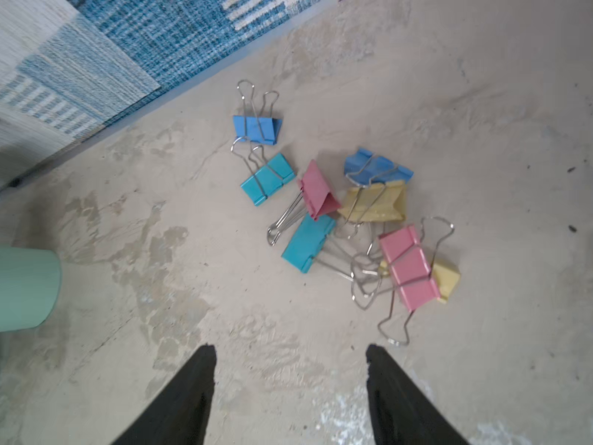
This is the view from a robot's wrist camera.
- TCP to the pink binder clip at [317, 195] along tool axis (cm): 13.4
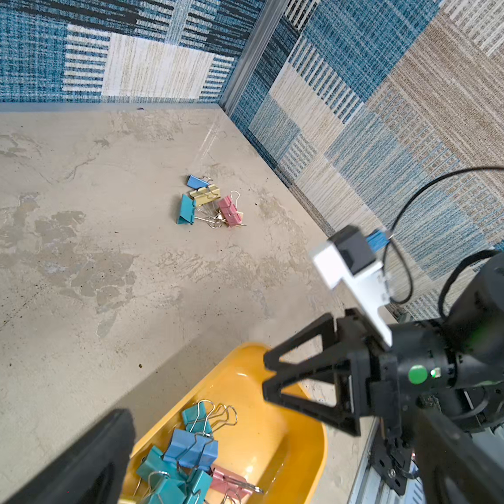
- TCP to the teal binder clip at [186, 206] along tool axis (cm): 41.7
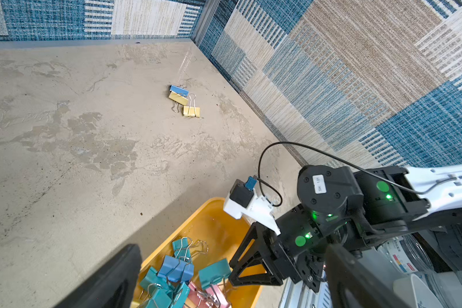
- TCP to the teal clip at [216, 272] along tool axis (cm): 13.0
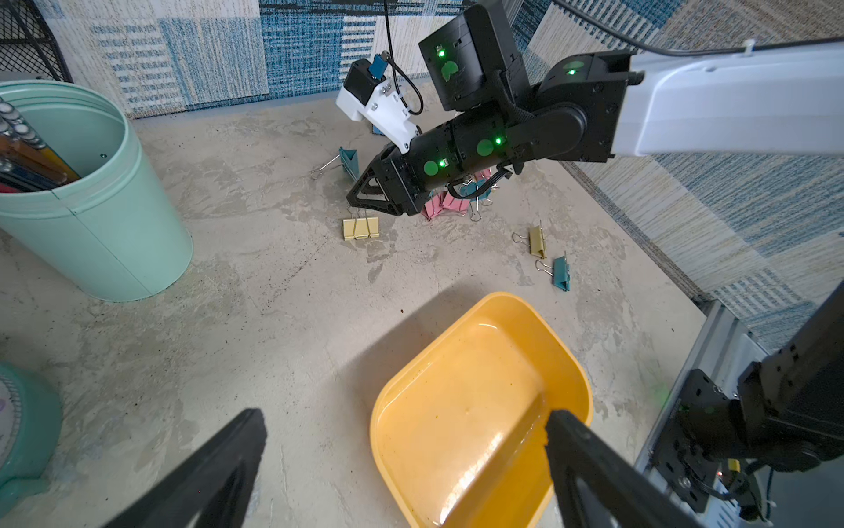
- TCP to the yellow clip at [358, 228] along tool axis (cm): 32.7
